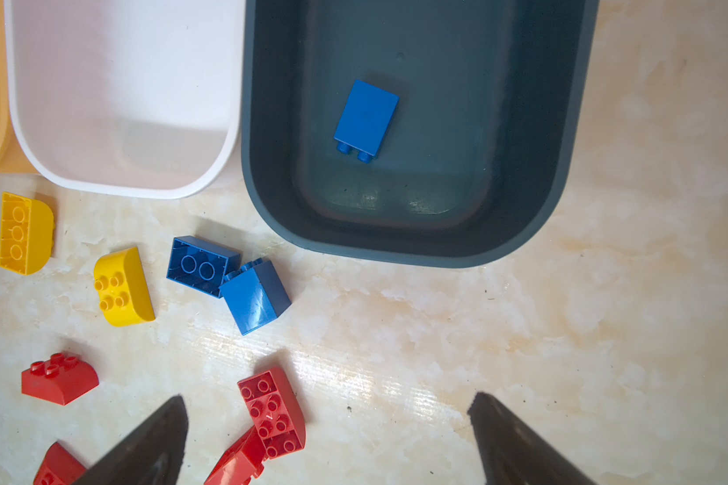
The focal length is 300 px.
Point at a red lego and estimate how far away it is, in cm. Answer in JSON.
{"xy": [57, 380], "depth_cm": 25.8}
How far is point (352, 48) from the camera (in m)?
0.209
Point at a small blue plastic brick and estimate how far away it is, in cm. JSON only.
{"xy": [370, 106], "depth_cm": 19.4}
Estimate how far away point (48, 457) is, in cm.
28.9
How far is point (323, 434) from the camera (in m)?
0.246
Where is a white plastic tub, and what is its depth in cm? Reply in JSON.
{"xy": [127, 64], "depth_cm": 24.2}
